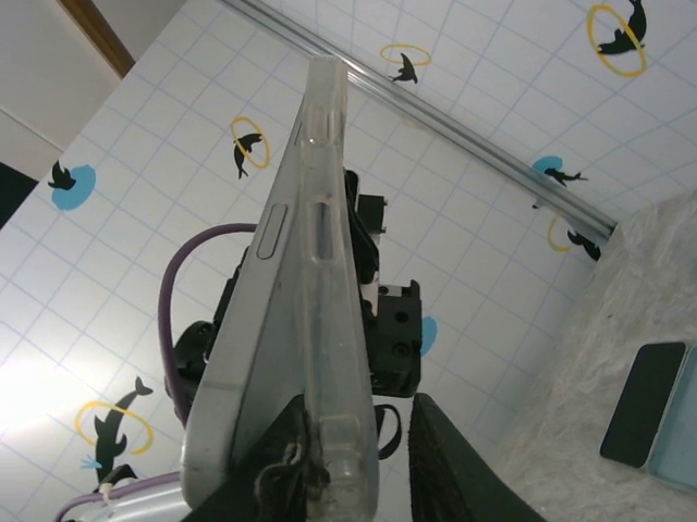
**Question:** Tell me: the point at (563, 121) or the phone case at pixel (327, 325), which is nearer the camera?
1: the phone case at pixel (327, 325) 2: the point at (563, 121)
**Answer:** 1: the phone case at pixel (327, 325)

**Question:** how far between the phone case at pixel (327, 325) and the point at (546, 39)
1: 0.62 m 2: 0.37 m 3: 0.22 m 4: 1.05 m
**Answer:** 1: 0.62 m

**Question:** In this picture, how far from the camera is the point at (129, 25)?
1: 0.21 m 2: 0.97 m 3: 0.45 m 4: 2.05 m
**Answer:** 4: 2.05 m

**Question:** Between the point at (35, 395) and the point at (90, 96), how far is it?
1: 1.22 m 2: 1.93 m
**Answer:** 2: 1.93 m

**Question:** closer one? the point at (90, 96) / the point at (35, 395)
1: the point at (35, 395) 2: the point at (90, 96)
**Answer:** 1: the point at (35, 395)

